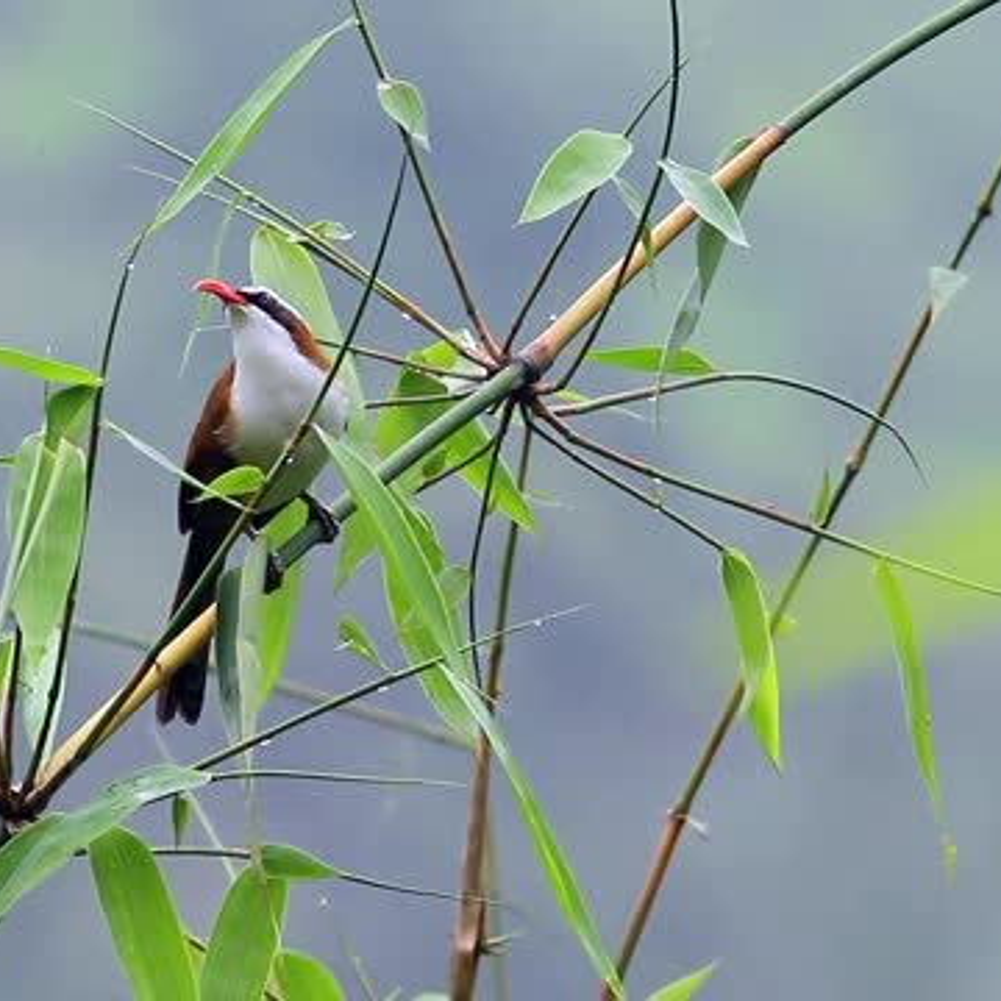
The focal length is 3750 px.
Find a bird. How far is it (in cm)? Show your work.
Location: (246, 440)
Edges: (168, 718), (285, 301)
Apparent size = √((285 − 168)² + (718 − 301)²) = 433 px
True size ≈ 20.5 cm
Distance from the camera = focal length × true size ÷ apparent size = 3750 × 20.5 ÷ 433 = 177.5 cm
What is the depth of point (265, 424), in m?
1.769
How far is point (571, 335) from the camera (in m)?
1.349
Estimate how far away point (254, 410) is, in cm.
177.1
